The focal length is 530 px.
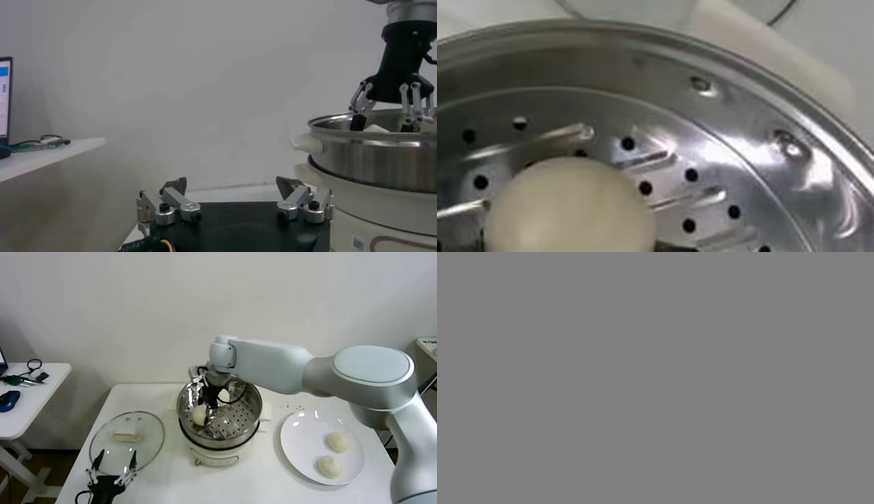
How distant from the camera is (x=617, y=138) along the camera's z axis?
25.7 cm

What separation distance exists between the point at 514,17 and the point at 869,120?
31.1cm

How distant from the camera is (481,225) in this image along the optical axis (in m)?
0.24

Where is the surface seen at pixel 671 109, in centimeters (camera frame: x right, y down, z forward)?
(0.6, -0.8, 25.4)

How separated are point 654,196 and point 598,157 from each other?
0.107ft

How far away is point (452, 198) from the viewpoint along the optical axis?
0.23 meters

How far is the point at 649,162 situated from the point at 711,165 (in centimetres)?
2.9

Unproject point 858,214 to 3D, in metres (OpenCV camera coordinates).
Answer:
(0.076, 0.034, 0.225)

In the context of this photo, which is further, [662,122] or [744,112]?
[662,122]

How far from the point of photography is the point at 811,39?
0.49 m

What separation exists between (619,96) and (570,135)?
29 millimetres

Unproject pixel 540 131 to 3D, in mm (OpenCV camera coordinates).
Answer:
(-55, 3, 247)

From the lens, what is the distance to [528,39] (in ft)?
0.61

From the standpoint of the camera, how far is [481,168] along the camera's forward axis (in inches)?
9.27

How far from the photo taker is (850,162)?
0.706ft

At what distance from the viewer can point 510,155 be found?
0.24 metres

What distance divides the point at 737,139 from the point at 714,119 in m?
0.01

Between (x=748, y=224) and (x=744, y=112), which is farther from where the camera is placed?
(x=748, y=224)

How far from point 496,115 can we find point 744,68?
0.11m

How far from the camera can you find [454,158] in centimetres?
23.2
